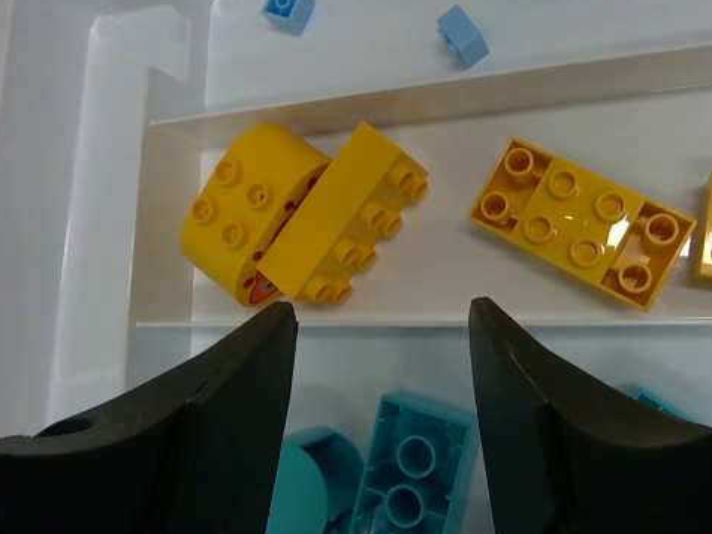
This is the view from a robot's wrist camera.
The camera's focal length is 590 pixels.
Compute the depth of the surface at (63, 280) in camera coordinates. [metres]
It's 0.296 m away.
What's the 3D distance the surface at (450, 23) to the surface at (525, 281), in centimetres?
I get 9.7 cm.
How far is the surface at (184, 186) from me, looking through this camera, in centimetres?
Close to 25.5 cm.
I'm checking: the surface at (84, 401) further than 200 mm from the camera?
Yes.
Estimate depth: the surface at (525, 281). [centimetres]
Roughly 20.3 cm.
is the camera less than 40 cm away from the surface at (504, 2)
Yes.
